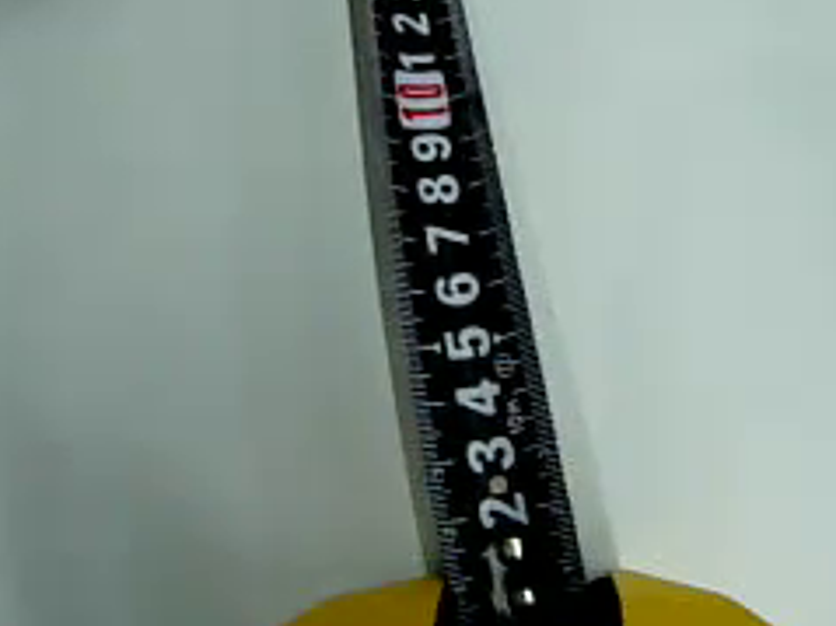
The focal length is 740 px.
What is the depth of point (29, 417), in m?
0.13
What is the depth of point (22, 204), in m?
0.15
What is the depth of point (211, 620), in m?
0.12
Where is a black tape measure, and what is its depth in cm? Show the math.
Pixel: (463, 344)
Endpoints: (380, 234), (504, 208)
Size in the image = √((504 - 380)² + (234 - 208)²) = 127 px
Real size ≈ 2.2 cm
Depth = focal length · real size / size in the image = 740 · 2.2 / 127 = 12.8 cm
